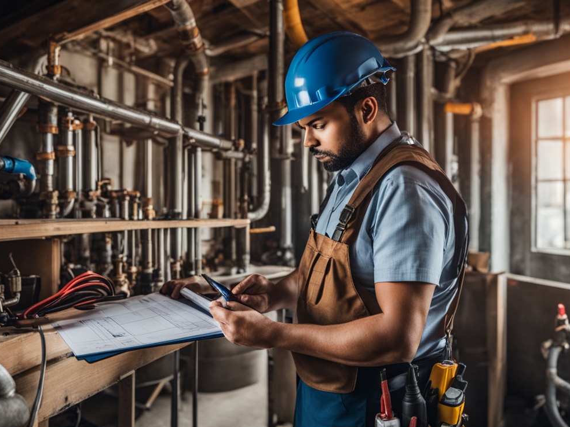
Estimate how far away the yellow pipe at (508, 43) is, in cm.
259.0
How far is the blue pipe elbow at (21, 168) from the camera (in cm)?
151.1
